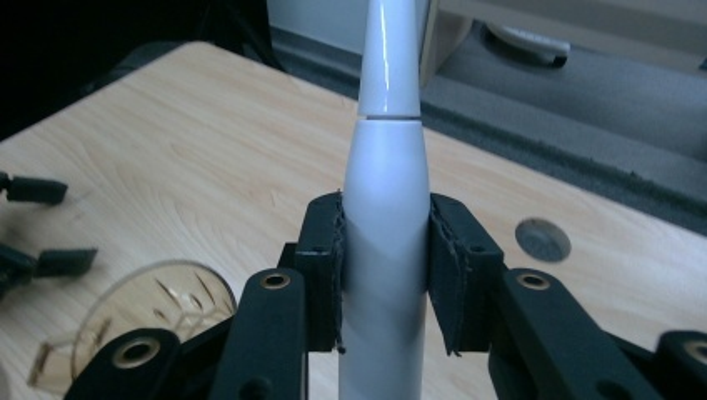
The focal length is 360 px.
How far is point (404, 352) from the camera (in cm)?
9.5
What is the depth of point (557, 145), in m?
1.262
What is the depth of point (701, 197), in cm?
111.8
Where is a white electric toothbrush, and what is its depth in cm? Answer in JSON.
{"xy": [386, 185], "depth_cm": 8.7}
